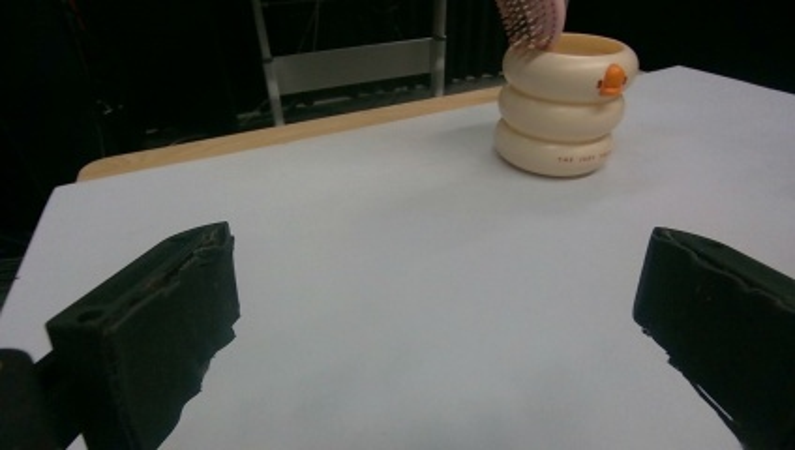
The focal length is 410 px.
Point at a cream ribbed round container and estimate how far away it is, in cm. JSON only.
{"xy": [570, 79], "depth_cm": 29.6}
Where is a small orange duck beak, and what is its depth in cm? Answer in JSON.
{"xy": [614, 79], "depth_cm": 29.2}
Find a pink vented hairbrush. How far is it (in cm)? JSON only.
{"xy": [537, 29], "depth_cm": 29.0}
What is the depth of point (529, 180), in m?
0.347
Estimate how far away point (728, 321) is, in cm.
6.7
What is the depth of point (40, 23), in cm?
104.6
